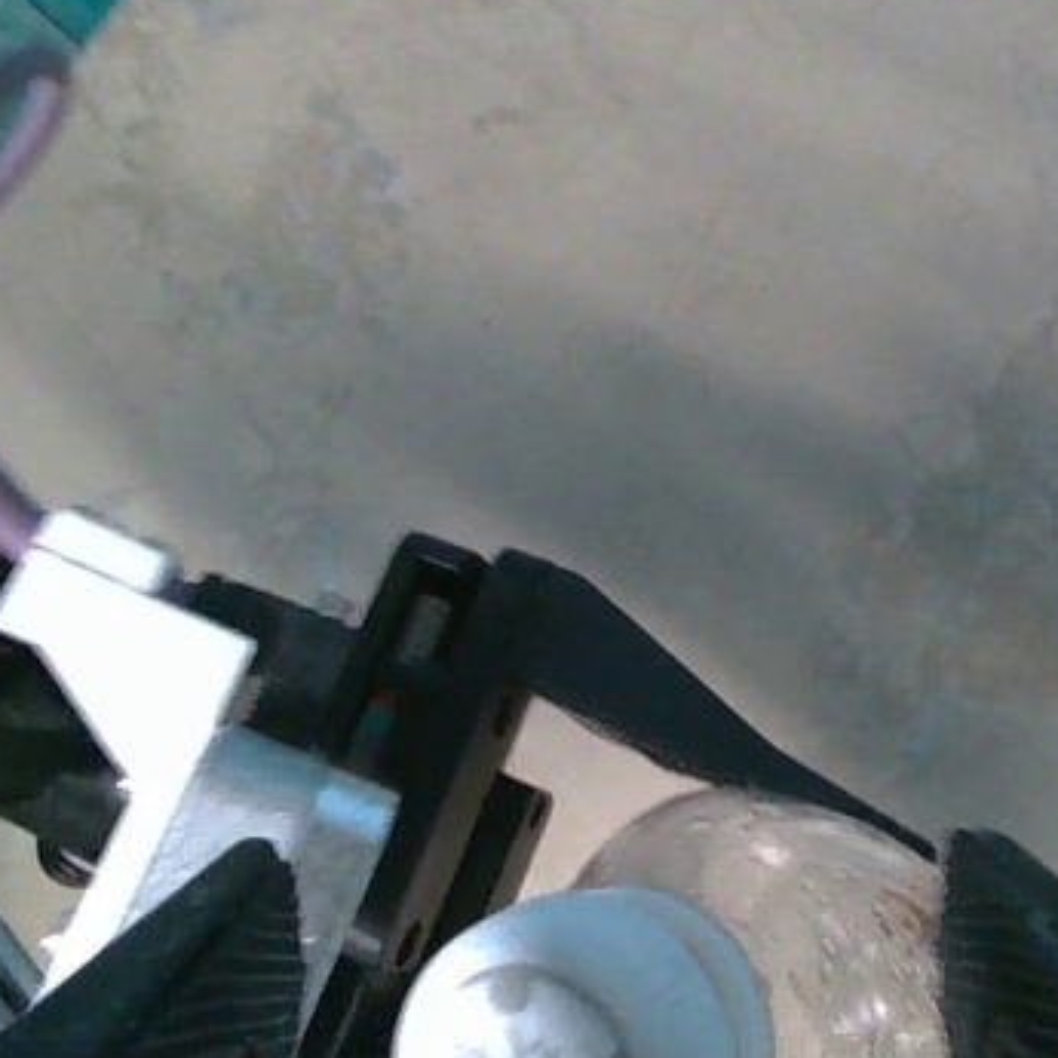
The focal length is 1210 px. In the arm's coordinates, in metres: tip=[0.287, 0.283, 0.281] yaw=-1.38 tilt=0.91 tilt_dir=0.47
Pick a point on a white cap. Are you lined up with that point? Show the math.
White cap: at (584, 1041)
Spot straight below the gripper: (707, 911)
Offset right in the picture ≈ -0.007 m
Offset up in the picture ≈ -0.011 m
Picture right, in the arm's axes = (cos(yaw), sin(yaw)) = (cos(-1.38), sin(-1.38)) = (0.190, -0.982)
Picture up, in the arm's axes = (-sin(yaw), cos(yaw)) = (0.982, 0.190)
Move = offset right · picture right + offset up · picture up = -0.007 · (0.190, -0.982) + (-0.011) · (0.982, 0.190) = (-0.012, 0.005) m
New position = tip + move = (0.287, 0.283) + (-0.012, 0.005) = (0.275, 0.288) m
Length of the move = √((-0.012)² + 0.005²) = 0.013 m
Lined up (within 0.02 m)? 0.013 < 0.02, so yes
